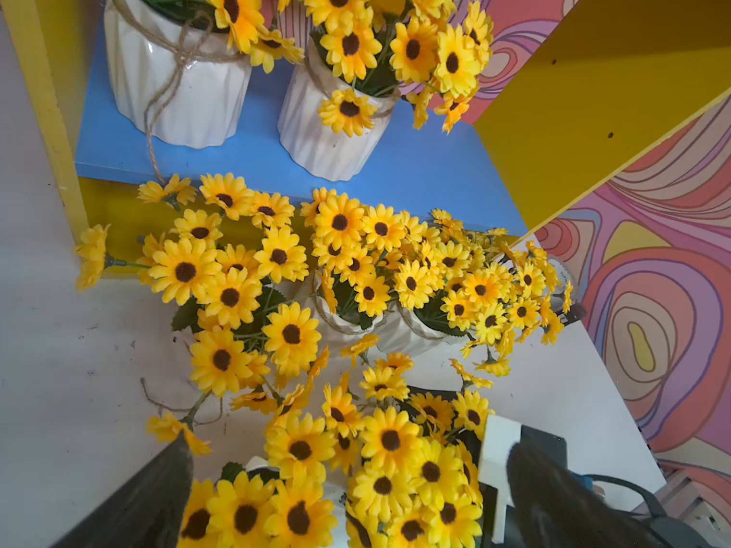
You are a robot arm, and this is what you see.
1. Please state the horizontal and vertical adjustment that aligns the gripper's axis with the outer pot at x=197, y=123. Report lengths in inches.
left by 4.2 in and up by 3.0 in
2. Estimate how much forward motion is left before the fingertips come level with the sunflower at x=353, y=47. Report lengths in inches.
7.1 in
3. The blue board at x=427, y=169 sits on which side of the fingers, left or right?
right
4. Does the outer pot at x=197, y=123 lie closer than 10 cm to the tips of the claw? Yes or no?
no
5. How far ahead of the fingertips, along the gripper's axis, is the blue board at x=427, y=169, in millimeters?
345 mm
